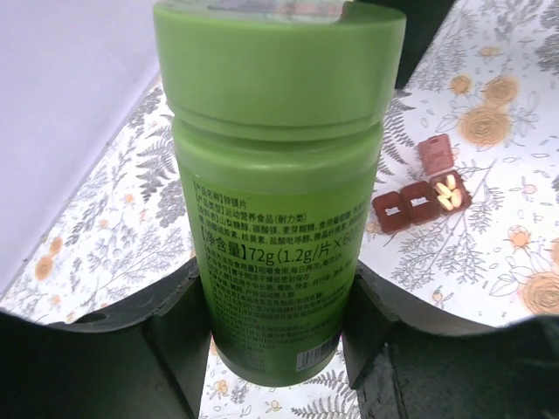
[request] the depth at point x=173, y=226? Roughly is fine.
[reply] 468 mm.
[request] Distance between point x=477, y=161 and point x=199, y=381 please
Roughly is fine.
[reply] 338 mm.
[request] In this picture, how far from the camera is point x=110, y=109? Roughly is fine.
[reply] 567 mm.
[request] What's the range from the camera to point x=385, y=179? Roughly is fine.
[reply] 371 mm.
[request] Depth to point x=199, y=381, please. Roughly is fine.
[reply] 112 mm.
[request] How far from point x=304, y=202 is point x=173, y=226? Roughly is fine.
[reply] 428 mm.
